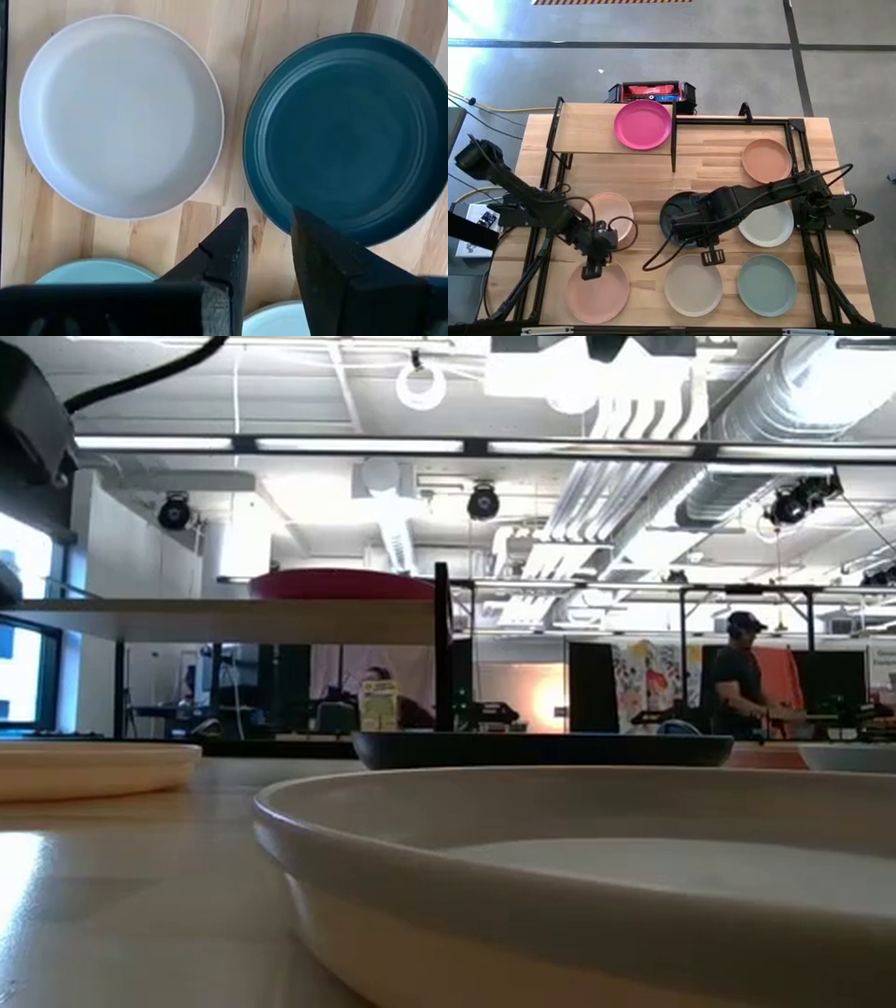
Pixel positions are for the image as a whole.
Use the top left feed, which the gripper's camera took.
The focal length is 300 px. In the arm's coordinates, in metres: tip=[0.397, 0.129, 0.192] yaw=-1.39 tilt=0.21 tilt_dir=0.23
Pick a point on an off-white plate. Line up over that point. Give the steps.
Off-white plate: at (119, 118)
Spot straight below the gripper: (256, 160)
Error right in the picture ≈ -0.131 m
Error up in the picture ≈ 0.039 m
Picture right, in the arm's axes = (cos(yaw), sin(yaw)) = (cos(-1.39), sin(-1.39)) = (0.180, -0.984)
Picture up, in the arm's axes = (-sin(yaw), cos(yaw)) = (0.984, 0.180)
Move = error right * picture right + error up * picture up = -0.131 * (0.180, -0.984) + 0.039 * (0.984, 0.180) = (0.015, 0.136) m
Goal = tip + move = (0.397, 0.129) + (0.015, 0.136) = (0.412, 0.265) m
Distance to move = sqrt(0.015^2 + 0.136^2) = 0.137 m
Lined up before the move (within 0.02 m)? 0.137 >= 0.02, so no
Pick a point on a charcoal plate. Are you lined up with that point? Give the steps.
Charcoal plate: at (354, 135)
Spot straight below the gripper: (256, 160)
Error right in the picture ≈ 0.097 m
Error up in the picture ≈ 0.023 m
Picture right, in the arm's axes = (cos(yaw), sin(yaw)) = (cos(-1.39), sin(-1.39)) = (0.180, -0.984)
Picture up, in the arm's axes = (-sin(yaw), cos(yaw)) = (0.984, 0.180)
Move = error right * picture right + error up * picture up = 0.097 * (0.180, -0.984) + 0.023 * (0.984, 0.180) = (0.040, -0.091) m
Goal = tip + move = (0.397, 0.129) + (0.040, -0.091) = (0.437, 0.038) m
Distance to move = sqrt(0.040^2 + (-0.091)^2) = 0.099 m
Lined up (within 0.02 m)? 0.099 >= 0.02, so no
